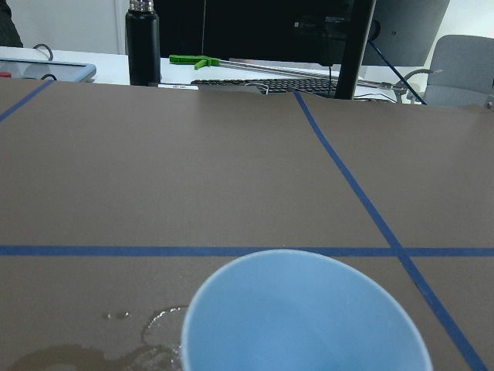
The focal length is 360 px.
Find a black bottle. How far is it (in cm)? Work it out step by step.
Pixel: (141, 18)
Edges: (127, 43), (158, 42)
Apparent size = √((158 − 127)² + (43 − 42)²) = 31 px
Real size ≈ 6.5 cm
Distance = focal length × real size / apparent size = 360 × 6.5 / 31 = 75.5 cm
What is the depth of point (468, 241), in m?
0.305
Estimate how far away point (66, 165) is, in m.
0.348
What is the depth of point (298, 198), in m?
0.338
